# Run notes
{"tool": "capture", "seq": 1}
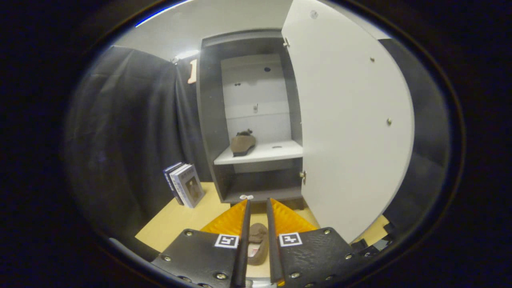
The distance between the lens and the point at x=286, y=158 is 45.6 cm.
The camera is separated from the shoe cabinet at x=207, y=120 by 43.9 cm.
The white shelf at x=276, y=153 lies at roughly 47.5 cm from the camera.
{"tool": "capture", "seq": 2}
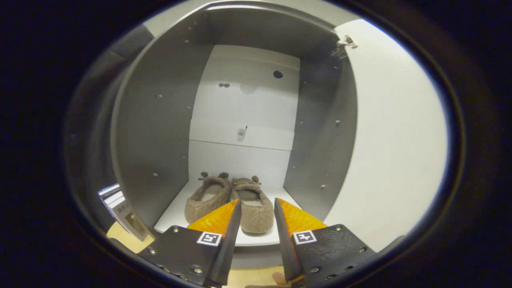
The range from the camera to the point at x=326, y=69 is 24.8 cm.
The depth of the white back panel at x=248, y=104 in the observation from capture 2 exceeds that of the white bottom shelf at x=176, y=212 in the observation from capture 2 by 19.3 cm.
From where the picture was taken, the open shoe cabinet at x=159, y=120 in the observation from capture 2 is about 19.0 cm away.
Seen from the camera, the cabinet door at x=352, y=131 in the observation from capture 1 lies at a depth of 18.7 cm.
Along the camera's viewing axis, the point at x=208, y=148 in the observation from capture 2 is 39.2 cm out.
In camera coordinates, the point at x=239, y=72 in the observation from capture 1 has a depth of 62.1 cm.
